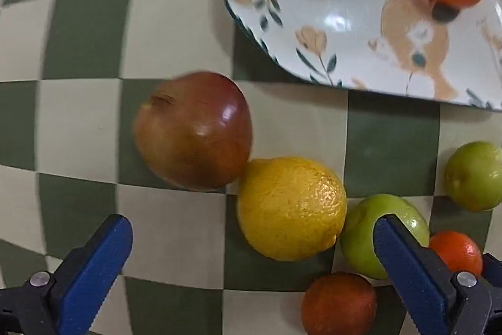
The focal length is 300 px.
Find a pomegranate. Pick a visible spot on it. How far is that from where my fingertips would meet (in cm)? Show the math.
Where the fingertips would meet: pixel (250, 207), depth ≈ 13.1 cm
Pomegranate: pixel (194, 130), depth ≈ 13.6 cm
Forward = object depth − fingertip depth = 13.6 − 13.1 = 0.5 cm
Right of the fingertips ≈ -2.6 cm
Down from the fingertips ≈ -3.4 cm
Straight-line distance = √(forward² + right² + down²) = √(0.5² + (-2.6)² + (-3.4)²) = 4.3 cm
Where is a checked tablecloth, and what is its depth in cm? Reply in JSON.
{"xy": [80, 34], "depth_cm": 19.1}
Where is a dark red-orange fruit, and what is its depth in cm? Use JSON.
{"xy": [338, 308], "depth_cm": 14.9}
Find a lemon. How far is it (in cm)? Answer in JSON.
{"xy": [292, 208], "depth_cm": 13.9}
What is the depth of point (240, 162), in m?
0.149
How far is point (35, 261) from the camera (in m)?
0.193
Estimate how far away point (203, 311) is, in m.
0.193
